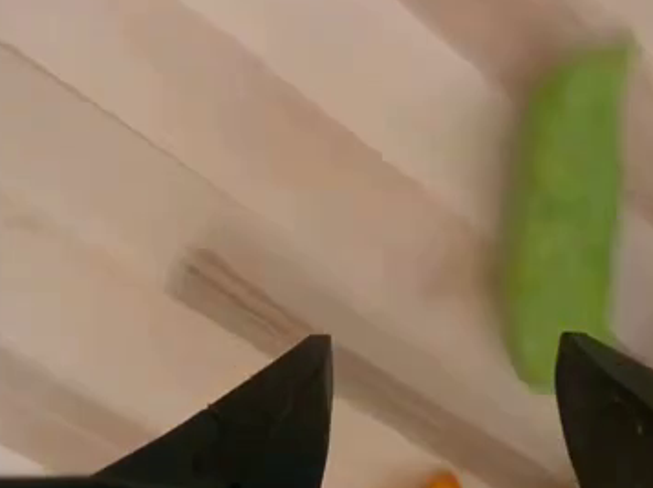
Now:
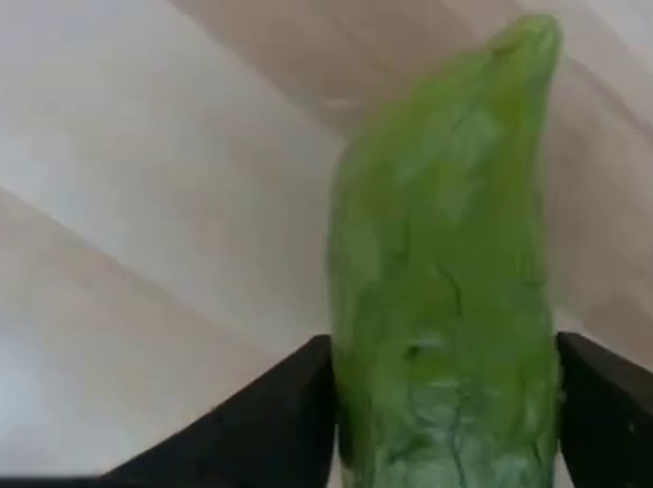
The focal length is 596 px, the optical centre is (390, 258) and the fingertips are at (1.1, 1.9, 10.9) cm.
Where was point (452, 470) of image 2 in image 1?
[568, 229]
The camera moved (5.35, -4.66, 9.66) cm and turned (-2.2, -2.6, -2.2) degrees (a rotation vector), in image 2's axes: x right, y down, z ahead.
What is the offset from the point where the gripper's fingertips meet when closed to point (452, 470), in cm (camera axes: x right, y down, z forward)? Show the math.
In image 1: (568, 229)
Lens distortion: small
Corrected for the turn = (568, 229) rotated by (2.2, 2.6, 2.2) degrees = (600, 213)
Shift in y = 213 - 470 = -257 px
Pixels from centre = 213 - 258 = -45 px
Depth = (focal length * move down - pixels from centre * move ahead) / shift = (596 * (-4.66) - (-45) * 9.66) / (-257) = (-2777.36 - (-434.7)) / (-257) = -2342.66 / (-257) = 9.1 cm
Right of the camera = (x - centre x) * depth / focal length = (452 - 390) * 9.1 / 596 = 0.9 cm
Down from the camera = (y - centre y) * depth / focal length = (470 - 258) * 9.1 / 596 = 3.2 cm
From the fingertips = (right, down, depth) - fingertips = (0.9, 3.2, 9.1) - (1.1, 1.9, 10.9) = (-0.2, 1.3, -1.8) cm
Would closing now pinch that exact spot? yes
